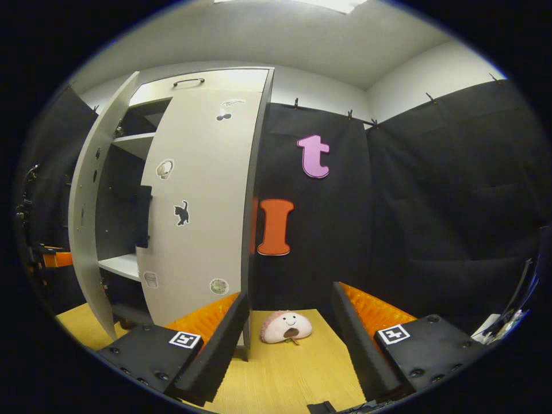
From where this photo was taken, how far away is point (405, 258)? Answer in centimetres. ~73.6 cm
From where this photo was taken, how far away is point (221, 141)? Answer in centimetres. ~41.7 cm
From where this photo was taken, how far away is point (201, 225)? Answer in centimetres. ~39.1 cm
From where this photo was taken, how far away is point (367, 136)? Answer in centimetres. ~113.2 cm
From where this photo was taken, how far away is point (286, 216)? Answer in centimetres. ~96.0 cm
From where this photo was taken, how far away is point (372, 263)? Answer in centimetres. ~93.4 cm
